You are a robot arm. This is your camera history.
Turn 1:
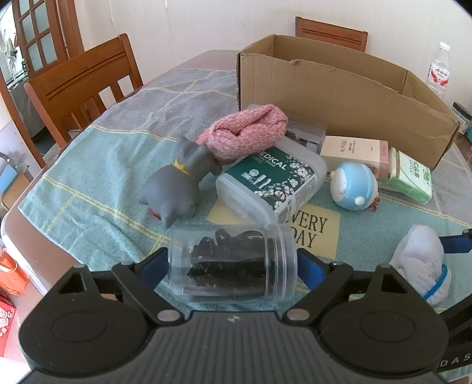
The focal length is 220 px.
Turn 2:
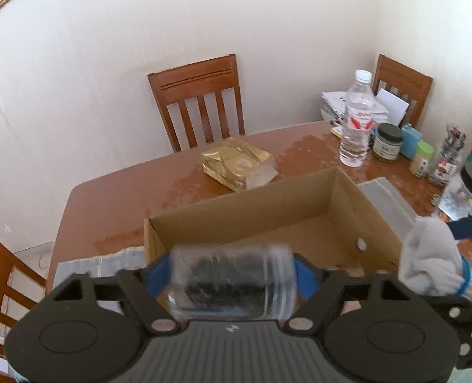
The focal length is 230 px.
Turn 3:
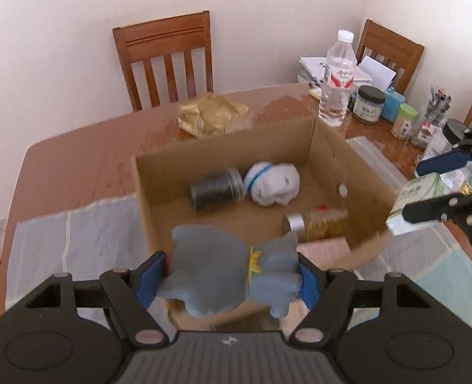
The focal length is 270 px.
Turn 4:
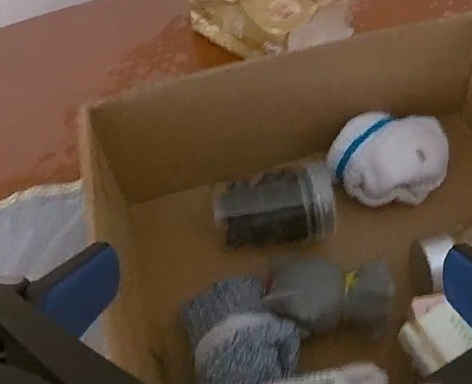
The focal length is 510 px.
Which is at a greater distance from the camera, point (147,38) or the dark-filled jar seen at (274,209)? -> point (147,38)
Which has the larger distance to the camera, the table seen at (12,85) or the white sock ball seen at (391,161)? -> the table
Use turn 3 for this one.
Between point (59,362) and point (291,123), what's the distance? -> 40.2 centimeters
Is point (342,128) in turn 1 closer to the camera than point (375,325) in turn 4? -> yes
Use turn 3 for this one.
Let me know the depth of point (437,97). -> 45.8 centimeters
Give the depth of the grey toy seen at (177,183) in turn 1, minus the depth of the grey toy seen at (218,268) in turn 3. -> 5.2 centimeters
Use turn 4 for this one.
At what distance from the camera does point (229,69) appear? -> 30.1 centimeters
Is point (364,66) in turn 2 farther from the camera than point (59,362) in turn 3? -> yes
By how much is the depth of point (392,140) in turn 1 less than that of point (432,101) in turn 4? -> 16.6 centimeters
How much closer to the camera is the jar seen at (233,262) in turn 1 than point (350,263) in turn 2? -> 20.3 centimeters
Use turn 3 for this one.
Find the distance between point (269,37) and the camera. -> 110.9 centimeters
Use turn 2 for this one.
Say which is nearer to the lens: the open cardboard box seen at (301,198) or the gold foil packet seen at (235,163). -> the open cardboard box
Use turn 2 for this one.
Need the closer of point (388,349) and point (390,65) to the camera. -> point (388,349)
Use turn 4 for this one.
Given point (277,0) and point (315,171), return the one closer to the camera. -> point (315,171)
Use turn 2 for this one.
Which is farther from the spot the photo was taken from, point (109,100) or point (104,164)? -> point (104,164)
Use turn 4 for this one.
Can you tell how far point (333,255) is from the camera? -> 33.9 centimeters
